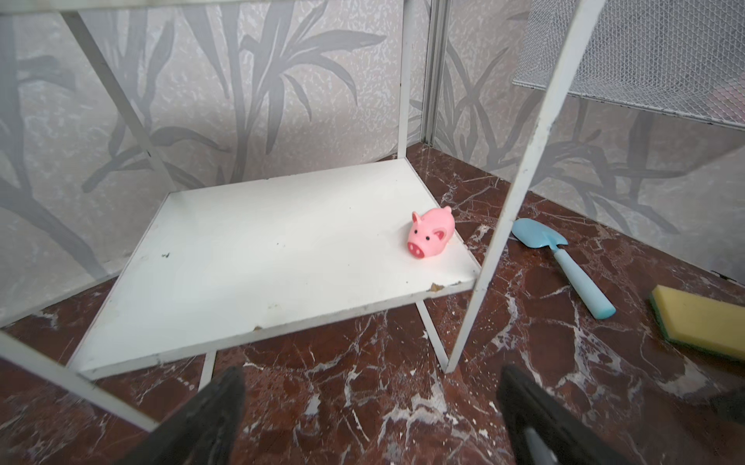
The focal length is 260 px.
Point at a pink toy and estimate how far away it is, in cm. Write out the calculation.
Position in the image: (433, 228)
Opposite edges: (408, 237), (454, 228)
Size in pixels = sqrt((454 - 408)**2 + (237 - 228)**2) = 47 px
True size ~ 3.9 cm
Distance = focal length * true size / size in pixels = 260 * 3.9 / 47 = 21.6 cm
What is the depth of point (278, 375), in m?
0.316
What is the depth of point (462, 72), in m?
0.662
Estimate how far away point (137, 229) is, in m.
0.462
